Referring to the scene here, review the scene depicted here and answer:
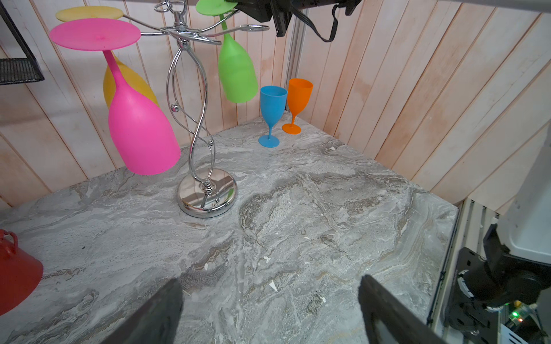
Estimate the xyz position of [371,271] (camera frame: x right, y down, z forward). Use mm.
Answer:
(210, 181, 399)

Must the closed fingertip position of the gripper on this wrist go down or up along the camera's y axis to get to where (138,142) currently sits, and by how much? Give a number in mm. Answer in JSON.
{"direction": "up", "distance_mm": 97}

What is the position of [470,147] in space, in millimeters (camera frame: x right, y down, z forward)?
(574, -82, 552)

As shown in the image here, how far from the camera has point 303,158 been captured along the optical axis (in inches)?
25.16

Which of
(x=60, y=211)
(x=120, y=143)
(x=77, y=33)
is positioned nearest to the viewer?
(x=77, y=33)

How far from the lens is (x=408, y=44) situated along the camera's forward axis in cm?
55.9

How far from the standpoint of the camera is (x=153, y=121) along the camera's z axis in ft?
0.915

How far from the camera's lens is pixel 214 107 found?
678 millimetres

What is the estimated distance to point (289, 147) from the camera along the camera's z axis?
0.680 m

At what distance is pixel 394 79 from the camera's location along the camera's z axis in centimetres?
61.3

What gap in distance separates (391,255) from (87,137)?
75.6cm

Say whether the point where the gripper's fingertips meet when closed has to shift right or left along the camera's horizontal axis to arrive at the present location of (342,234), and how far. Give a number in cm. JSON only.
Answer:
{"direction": "right", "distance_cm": 17.2}

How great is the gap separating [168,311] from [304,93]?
0.664 meters

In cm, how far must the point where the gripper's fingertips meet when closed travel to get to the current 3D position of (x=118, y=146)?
28.5

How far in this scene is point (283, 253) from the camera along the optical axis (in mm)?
404

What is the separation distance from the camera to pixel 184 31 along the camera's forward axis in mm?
279

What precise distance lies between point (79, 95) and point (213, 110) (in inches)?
13.35

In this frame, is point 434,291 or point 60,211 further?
point 60,211

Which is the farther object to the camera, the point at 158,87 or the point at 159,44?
the point at 158,87

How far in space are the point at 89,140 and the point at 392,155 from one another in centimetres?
91.9

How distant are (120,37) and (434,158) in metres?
0.807

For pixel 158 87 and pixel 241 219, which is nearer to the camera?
pixel 241 219

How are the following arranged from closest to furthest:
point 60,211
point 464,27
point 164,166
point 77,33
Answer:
1. point 77,33
2. point 164,166
3. point 60,211
4. point 464,27

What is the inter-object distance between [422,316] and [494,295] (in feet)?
0.411

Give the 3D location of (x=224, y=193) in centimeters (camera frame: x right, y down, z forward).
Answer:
(-11.1, 3.8, 47.5)

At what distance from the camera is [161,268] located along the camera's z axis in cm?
35.8

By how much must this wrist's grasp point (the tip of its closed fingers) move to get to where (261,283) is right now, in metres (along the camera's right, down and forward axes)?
(-0.014, 0.133, 0.265)
